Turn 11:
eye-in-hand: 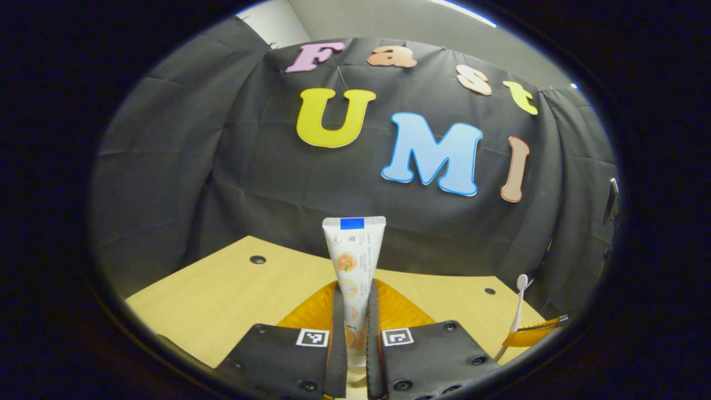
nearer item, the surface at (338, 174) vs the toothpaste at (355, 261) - the toothpaste at (355, 261)
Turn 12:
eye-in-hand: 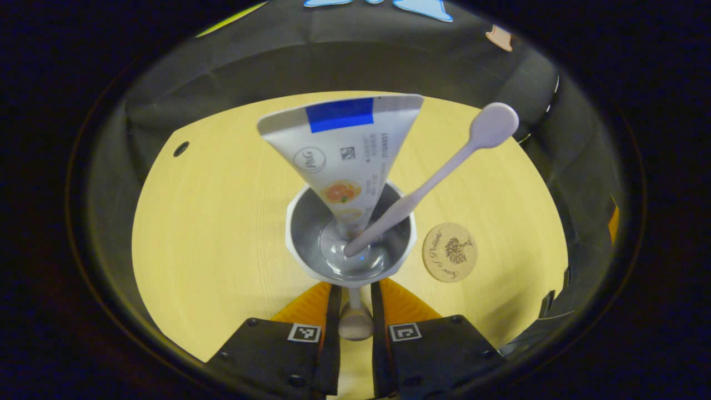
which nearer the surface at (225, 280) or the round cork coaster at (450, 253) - the surface at (225, 280)
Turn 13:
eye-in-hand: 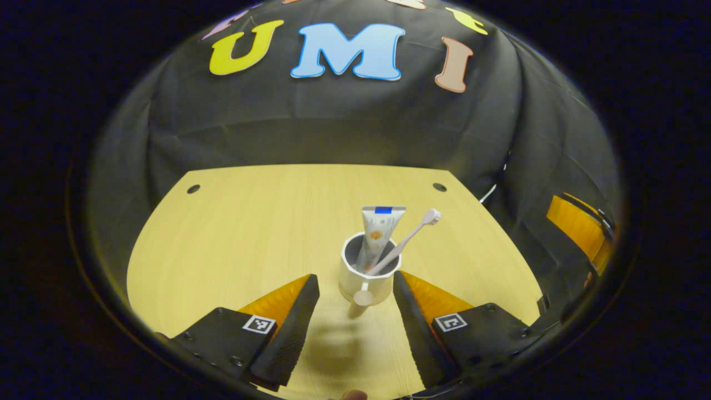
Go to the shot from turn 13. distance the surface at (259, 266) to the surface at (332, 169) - 44.5 cm
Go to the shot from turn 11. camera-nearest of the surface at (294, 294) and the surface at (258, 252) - the surface at (294, 294)
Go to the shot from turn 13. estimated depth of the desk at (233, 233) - 33.9 cm
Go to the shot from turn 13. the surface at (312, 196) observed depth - 48.8 cm
